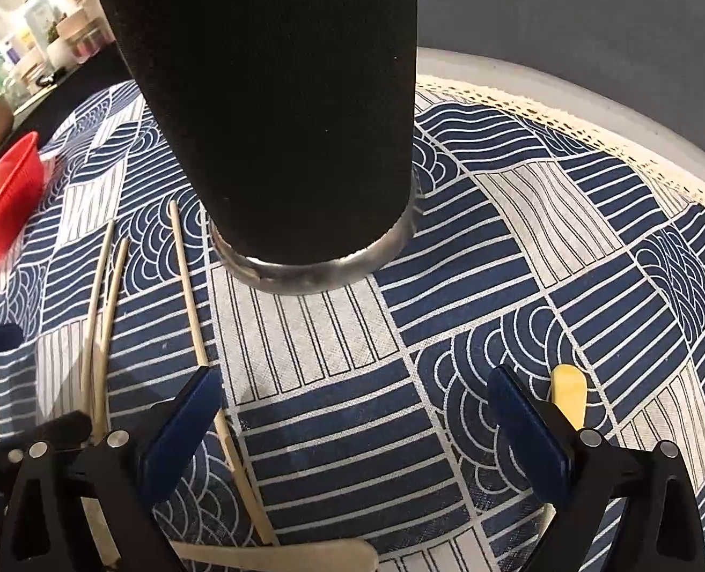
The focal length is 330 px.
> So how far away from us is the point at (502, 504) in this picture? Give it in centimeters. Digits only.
9.7
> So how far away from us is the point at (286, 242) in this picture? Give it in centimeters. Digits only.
13.1
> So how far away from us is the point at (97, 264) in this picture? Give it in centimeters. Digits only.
17.3
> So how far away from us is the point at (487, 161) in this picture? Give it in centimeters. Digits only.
17.9
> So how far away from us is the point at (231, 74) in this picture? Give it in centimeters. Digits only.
6.8
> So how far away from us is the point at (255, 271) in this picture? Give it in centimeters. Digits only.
15.0
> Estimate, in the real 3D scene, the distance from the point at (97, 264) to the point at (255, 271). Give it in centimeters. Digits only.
12.7
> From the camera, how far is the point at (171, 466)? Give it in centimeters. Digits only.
7.0
